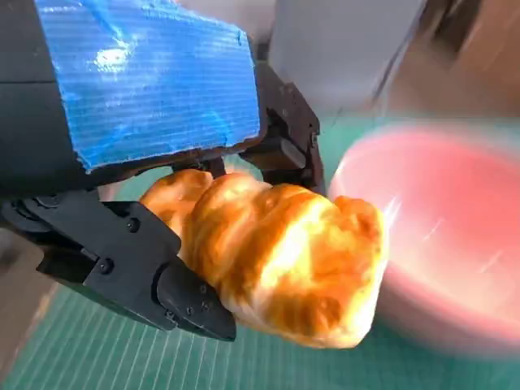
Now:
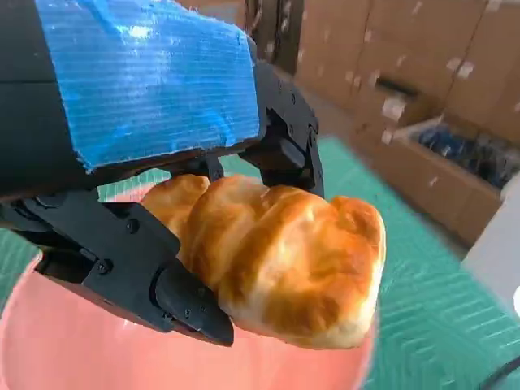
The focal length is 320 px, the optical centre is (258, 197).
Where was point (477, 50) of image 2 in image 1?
out of view
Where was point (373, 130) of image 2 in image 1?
out of view
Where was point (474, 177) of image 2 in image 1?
out of view
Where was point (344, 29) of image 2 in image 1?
out of view
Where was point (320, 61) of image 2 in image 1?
[485, 47]
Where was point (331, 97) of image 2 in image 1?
[487, 91]
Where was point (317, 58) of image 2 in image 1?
[482, 43]
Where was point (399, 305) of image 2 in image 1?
out of view
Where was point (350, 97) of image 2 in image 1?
[513, 93]
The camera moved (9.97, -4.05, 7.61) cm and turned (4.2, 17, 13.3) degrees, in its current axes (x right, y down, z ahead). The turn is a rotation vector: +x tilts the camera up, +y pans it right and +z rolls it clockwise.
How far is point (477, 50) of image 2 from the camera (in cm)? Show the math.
Same point in image 1: out of view, so can't triangulate
Depth by eye ≈ 138.4 cm
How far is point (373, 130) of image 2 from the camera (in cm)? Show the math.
Same point in image 1: out of view, so can't triangulate
Depth by eye ≈ 173.8 cm
